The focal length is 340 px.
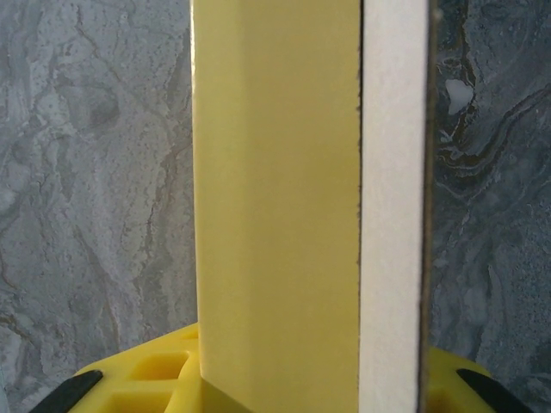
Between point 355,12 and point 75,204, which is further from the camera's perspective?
point 75,204

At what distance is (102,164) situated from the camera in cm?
19.2

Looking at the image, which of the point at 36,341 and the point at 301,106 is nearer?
the point at 301,106

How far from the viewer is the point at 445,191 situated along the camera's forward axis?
209 mm

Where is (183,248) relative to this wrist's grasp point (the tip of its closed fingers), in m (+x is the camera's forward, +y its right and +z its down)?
(0.104, -0.055, -0.011)

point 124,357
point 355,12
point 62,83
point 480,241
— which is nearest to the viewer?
point 355,12

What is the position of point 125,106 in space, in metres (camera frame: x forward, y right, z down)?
(0.192, -0.087, -0.058)

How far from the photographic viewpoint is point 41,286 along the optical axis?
0.627ft

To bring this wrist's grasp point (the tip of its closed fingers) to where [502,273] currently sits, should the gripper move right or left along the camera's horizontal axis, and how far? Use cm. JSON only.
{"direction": "right", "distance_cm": 14.4}

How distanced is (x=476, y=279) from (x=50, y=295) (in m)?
0.26

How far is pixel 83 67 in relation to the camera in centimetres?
18.9

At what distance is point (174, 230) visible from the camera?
0.644 ft

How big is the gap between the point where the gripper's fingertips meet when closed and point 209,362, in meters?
0.04

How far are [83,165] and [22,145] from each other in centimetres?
3.5

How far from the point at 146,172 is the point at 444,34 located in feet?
0.65

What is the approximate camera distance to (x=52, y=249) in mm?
191

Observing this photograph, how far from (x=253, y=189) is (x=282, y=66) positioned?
20 millimetres

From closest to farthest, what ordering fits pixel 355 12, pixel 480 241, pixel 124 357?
pixel 355 12
pixel 124 357
pixel 480 241

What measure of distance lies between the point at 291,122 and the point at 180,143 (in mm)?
156

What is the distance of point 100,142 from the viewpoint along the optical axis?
19.1 cm

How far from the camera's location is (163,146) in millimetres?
194

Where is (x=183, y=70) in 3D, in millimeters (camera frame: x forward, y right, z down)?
(194, -54, -79)

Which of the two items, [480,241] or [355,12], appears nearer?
[355,12]

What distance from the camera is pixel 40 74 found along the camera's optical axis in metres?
0.19

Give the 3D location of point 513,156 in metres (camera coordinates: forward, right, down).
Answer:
(0.212, 0.151, -0.032)

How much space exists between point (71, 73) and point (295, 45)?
189 millimetres

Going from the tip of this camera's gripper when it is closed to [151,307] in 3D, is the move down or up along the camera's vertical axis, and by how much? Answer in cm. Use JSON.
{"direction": "down", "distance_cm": 2.4}
